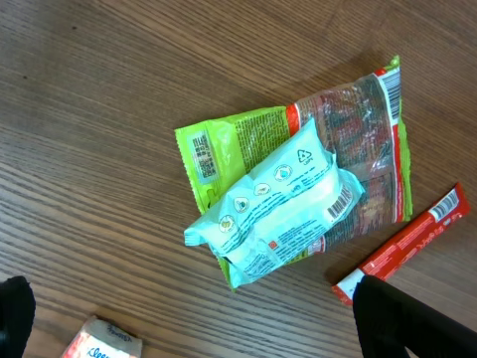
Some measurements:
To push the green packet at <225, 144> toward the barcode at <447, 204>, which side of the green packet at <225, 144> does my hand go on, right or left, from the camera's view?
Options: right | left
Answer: left
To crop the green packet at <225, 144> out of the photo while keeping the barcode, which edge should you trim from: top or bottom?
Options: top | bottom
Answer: top
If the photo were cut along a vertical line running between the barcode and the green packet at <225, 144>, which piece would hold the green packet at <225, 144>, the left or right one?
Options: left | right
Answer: left
